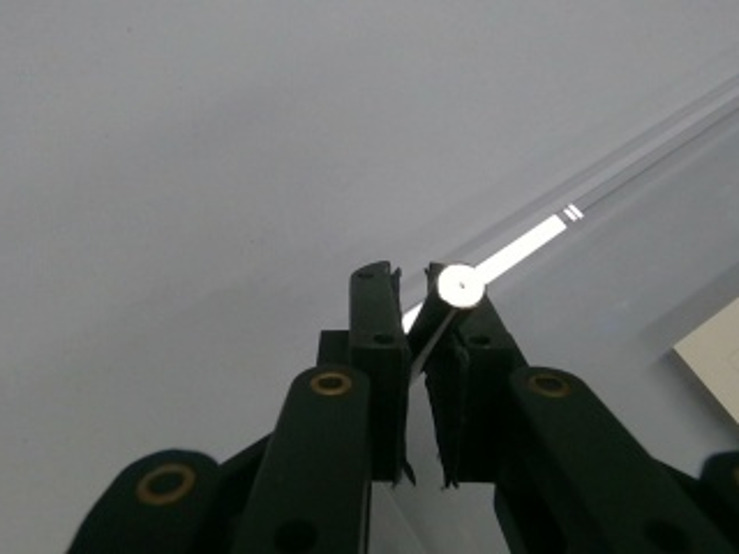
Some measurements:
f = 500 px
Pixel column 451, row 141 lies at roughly 16.5 centimeters from the camera.
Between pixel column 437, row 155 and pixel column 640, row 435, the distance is 9.9 centimeters.
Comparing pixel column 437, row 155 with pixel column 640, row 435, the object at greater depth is pixel column 437, row 155.
